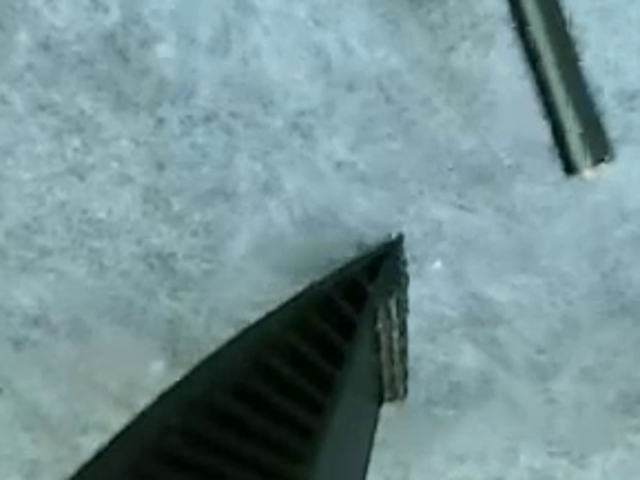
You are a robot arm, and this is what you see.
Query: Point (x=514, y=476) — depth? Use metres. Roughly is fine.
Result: 0.14 metres
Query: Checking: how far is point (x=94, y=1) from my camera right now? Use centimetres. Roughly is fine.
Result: 11 centimetres
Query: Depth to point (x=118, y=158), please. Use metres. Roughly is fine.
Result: 0.12 metres
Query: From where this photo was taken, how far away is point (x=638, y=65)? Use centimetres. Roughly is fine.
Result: 10 centimetres
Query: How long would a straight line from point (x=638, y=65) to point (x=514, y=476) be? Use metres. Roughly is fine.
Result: 0.07 metres
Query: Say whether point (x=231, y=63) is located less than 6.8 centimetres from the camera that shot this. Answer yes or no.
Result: no
